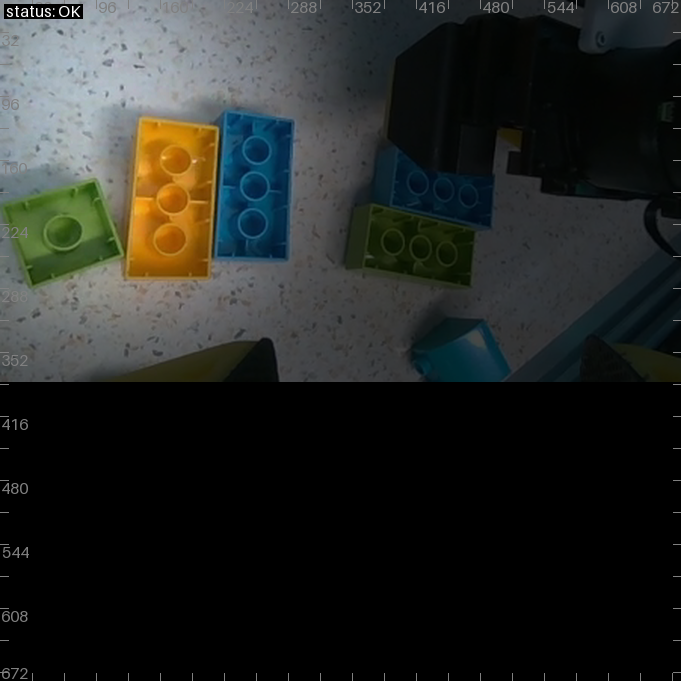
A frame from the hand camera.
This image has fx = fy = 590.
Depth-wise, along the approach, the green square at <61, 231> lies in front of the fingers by 10.8 cm.
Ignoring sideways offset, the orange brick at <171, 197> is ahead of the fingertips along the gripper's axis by 13.4 cm.
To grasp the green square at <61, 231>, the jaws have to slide left.
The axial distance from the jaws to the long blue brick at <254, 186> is 15.5 cm.
